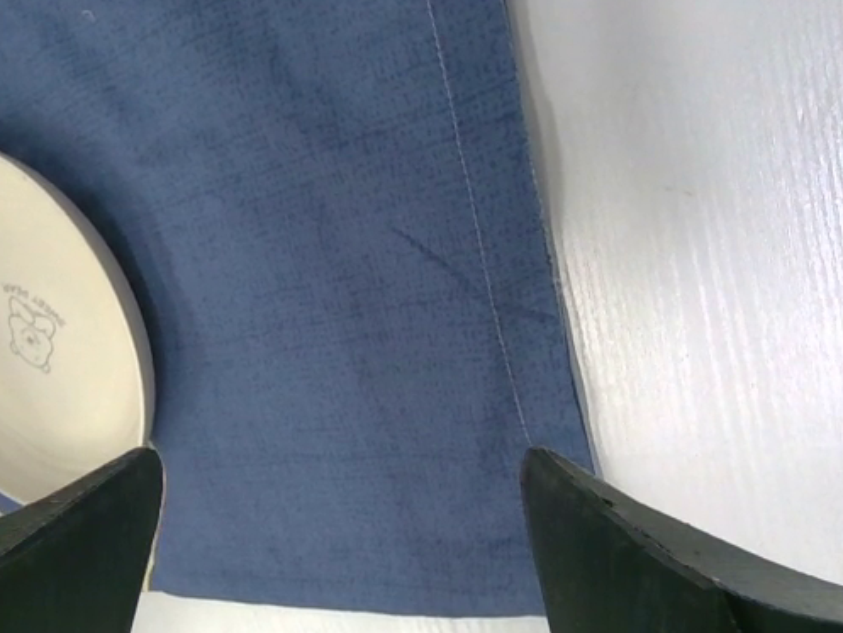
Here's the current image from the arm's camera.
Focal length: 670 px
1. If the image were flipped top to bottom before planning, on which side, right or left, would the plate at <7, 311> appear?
Left
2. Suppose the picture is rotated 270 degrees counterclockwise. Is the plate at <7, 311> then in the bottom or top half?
Top
